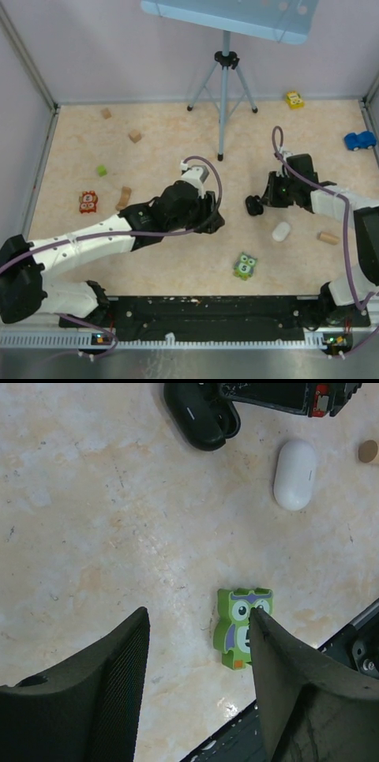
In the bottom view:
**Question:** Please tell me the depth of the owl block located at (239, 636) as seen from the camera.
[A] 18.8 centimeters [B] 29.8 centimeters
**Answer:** B

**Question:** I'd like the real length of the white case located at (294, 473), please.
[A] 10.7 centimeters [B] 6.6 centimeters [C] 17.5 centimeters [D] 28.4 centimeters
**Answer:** B

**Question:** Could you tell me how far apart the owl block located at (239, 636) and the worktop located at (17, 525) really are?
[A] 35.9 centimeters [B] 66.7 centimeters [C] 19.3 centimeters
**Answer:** C

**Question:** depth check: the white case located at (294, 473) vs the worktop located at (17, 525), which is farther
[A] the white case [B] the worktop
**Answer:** A

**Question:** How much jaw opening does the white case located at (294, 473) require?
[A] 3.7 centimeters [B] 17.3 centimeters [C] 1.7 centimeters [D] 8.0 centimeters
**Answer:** A

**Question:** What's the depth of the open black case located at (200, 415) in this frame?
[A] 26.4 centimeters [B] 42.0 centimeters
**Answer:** A

